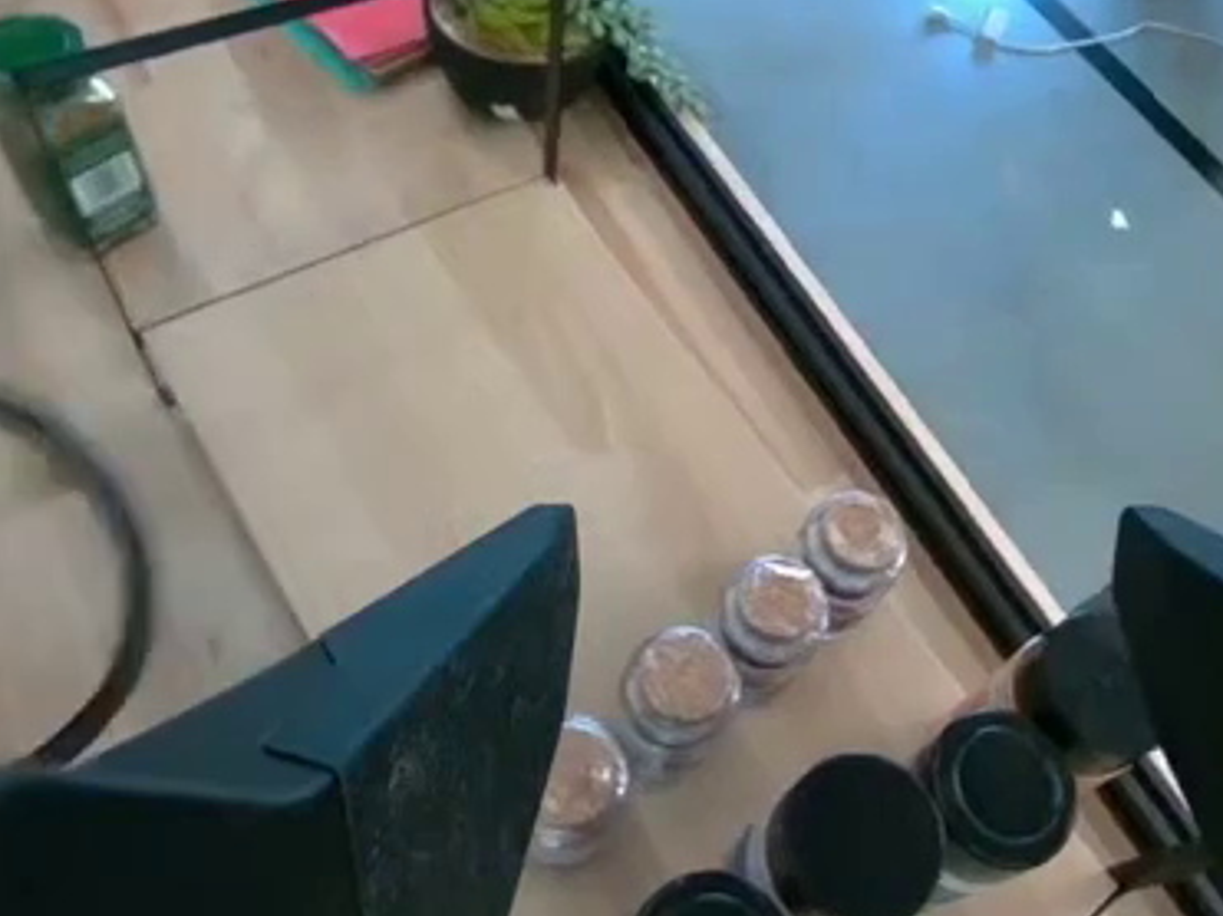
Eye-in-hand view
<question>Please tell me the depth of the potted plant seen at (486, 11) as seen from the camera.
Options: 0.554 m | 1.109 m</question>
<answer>0.554 m</answer>
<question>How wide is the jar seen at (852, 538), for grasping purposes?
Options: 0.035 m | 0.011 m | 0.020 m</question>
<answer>0.035 m</answer>
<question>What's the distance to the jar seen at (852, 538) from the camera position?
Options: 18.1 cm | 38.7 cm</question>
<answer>38.7 cm</answer>
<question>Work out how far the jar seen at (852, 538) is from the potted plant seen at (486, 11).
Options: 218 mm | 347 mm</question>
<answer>347 mm</answer>
